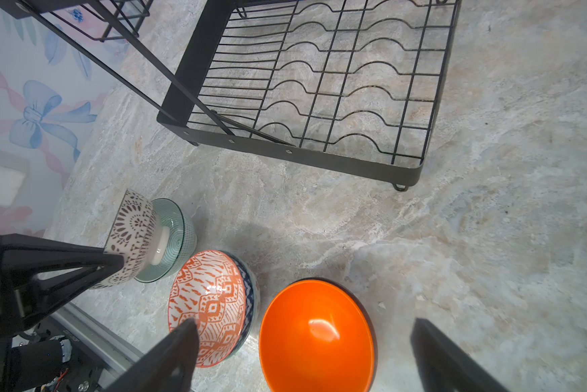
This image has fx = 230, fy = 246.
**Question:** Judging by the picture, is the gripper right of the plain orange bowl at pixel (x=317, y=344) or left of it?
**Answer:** Left.

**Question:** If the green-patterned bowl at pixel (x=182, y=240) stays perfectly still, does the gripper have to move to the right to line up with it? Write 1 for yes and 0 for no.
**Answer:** 0

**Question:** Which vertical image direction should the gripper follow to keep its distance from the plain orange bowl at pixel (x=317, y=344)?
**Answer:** Up.

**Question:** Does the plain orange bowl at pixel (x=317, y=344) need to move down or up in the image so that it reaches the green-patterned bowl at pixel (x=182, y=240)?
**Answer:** Up.

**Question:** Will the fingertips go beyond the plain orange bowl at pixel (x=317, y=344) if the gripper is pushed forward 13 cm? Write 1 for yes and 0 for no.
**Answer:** 1

